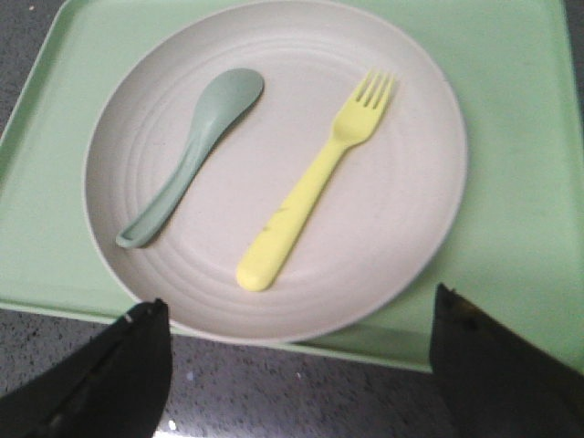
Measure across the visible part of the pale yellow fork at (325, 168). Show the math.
Real size ≈ 16.5 cm
Edges: (245, 289), (388, 74)
Apparent size = sqrt((388 - 245)^2 + (289 - 74)^2) = 258 px
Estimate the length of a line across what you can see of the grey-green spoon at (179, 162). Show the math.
Real size ≈ 14.3 cm
Edges: (119, 244), (250, 69)
Apparent size = sqrt((250 - 119)^2 + (244 - 69)^2) = 219 px
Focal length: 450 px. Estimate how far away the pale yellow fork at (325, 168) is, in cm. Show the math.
Depth = focal length * real size / apparent size = 450 * 16.5 / 258 = 28.8 cm
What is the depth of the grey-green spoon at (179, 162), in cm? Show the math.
Depth = focal length * real size / apparent size = 450 * 14.3 / 219 = 29.4 cm
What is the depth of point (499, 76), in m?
0.288
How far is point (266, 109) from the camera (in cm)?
30.2
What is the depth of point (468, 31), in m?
0.306
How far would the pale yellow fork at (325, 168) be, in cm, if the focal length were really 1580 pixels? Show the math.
Depth = focal length * real size / apparent size = 1580 * 16.5 / 258 = 101.0 cm
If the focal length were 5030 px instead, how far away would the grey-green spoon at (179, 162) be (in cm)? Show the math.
Depth = focal length * real size / apparent size = 5030 * 14.3 / 219 = 328.4 cm
